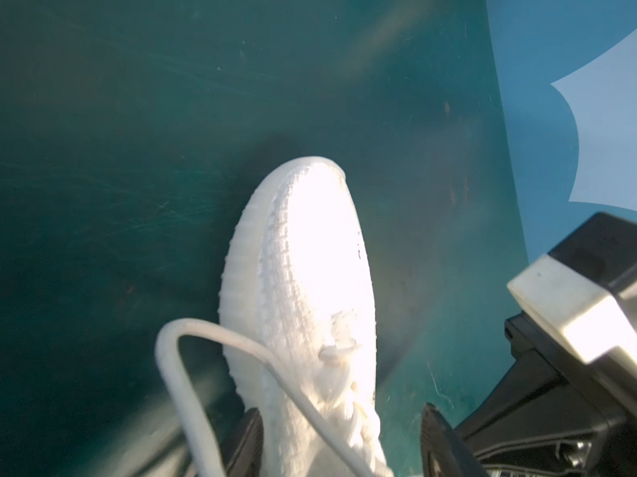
Alignment to the shoe at pixel (308, 288), two components please: lateral and vertical. left 1.4 cm, up 2.1 cm
